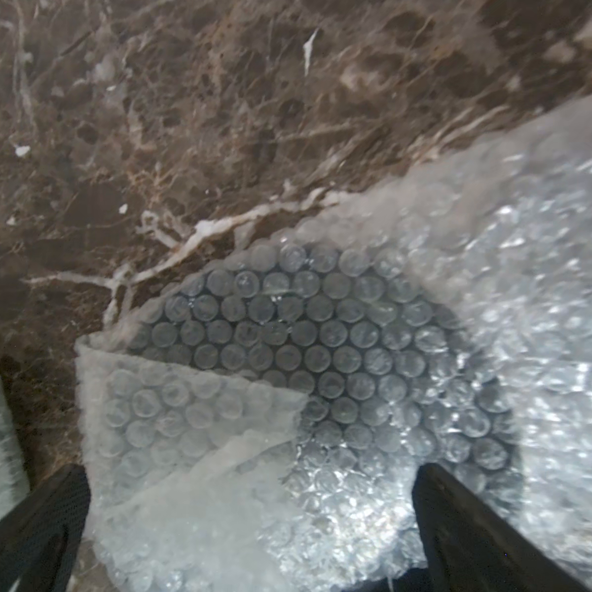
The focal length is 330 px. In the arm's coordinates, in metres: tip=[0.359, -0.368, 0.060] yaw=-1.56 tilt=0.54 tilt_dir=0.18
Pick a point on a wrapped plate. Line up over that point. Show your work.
Wrapped plate: pixel (318, 332)
Going straight down, the gripper lands at: (256, 451)
Gap right in the picture ≈ 0.022 m
Gap up in the picture ≈ 0.040 m
Picture right, in the arm's axes = (cos(yaw), sin(yaw)) = (cos(-1.56), sin(-1.56)) = (0.011, -1.000)
Picture up, in the arm's axes = (-sin(yaw), cos(yaw)) = (1.000, 0.011)
Move = gap right × picture right + gap up × picture up = 0.022 × (0.011, -1.000) + 0.040 × (1.000, 0.011) = (0.040, -0.022) m
Goal = tip + move = (0.359, -0.368) + (0.040, -0.022) = (0.399, -0.390) m
Distance to move = √(0.040² + (-0.022)²) = 0.046 m
Lined up before moving (within 0.02 m)? 0.046 ≥ 0.02, so no
